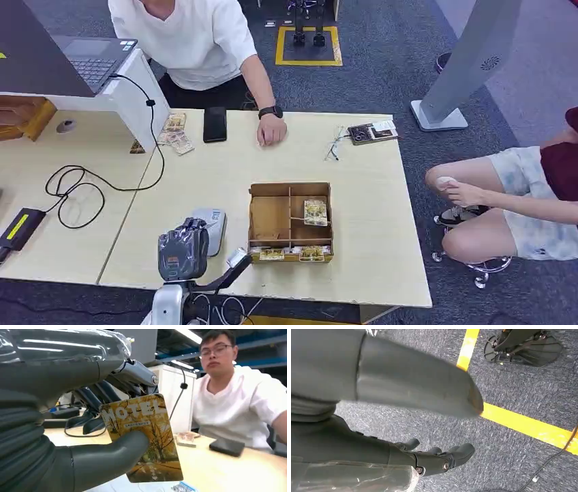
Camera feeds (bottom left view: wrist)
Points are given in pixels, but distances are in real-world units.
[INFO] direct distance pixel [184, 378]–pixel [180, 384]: 3cm
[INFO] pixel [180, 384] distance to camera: 55cm
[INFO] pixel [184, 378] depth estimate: 54cm
